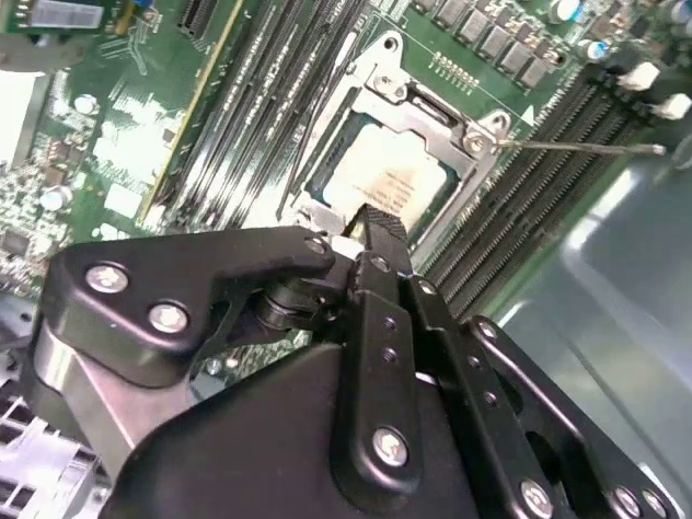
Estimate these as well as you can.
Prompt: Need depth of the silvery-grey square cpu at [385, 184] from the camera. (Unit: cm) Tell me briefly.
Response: Around 18.8 cm.

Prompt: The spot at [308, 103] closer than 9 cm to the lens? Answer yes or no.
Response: No.

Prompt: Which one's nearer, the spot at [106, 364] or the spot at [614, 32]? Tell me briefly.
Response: Closer: the spot at [106, 364]

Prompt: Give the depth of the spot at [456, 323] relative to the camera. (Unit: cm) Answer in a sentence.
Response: The camera is 12.1 cm from the spot at [456, 323].

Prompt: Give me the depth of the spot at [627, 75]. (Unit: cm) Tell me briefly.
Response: Estimated at 16.4 cm.

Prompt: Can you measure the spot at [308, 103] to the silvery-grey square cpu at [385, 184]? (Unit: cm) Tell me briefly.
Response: Approximately 4.7 cm.

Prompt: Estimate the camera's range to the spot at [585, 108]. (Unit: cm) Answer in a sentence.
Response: It's 18.2 cm away.

